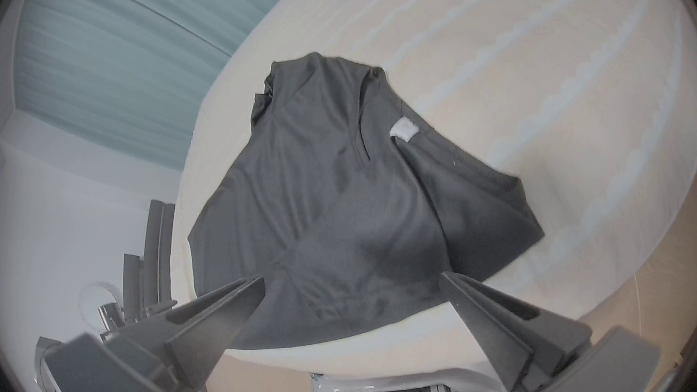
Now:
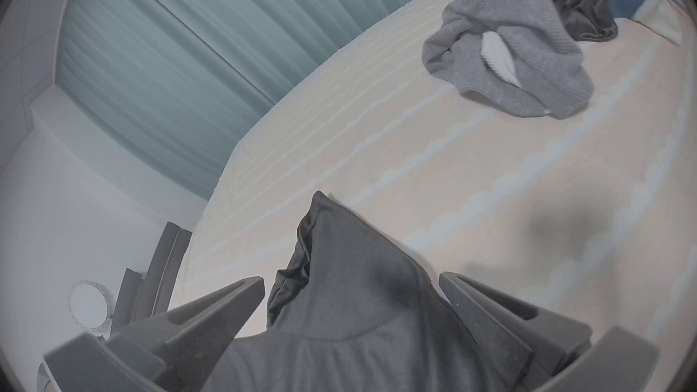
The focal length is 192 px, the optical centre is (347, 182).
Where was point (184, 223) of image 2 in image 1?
[167, 198]
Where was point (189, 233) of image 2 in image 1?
[172, 205]
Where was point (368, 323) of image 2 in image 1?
[300, 86]
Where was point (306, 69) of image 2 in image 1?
[257, 20]
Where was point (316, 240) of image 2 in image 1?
[276, 80]
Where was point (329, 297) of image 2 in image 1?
[283, 92]
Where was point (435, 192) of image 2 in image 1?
[327, 34]
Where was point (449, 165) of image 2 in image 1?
[333, 24]
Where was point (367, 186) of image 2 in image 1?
[299, 49]
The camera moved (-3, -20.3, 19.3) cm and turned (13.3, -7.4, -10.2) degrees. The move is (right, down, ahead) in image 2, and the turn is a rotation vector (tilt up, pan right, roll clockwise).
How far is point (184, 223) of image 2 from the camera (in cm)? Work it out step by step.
Match in image 1: (167, 198)
Lens distortion: too large to triangulate
Estimated depth ≈ 165.3 cm
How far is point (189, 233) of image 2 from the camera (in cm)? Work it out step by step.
Match in image 1: (172, 205)
Lens distortion: too large to triangulate
Estimated depth ≈ 164.2 cm
